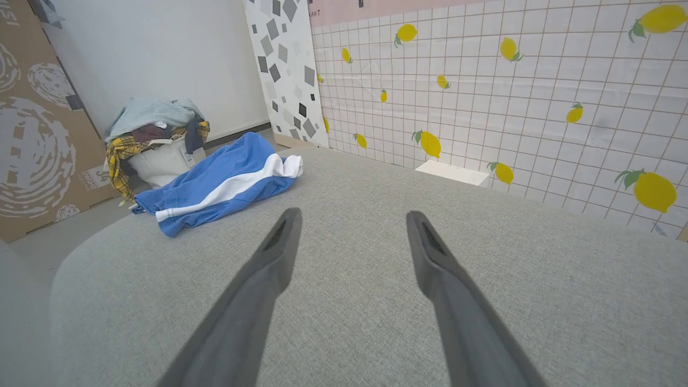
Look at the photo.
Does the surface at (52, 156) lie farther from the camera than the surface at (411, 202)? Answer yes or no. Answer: Yes.
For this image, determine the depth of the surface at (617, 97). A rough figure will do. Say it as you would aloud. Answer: Fifty-five centimetres.
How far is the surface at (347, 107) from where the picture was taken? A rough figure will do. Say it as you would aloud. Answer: One hundred fourteen centimetres.
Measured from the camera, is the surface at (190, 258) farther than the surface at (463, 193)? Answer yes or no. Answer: No.
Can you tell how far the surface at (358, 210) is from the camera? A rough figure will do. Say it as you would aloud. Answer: Thirty-five centimetres.
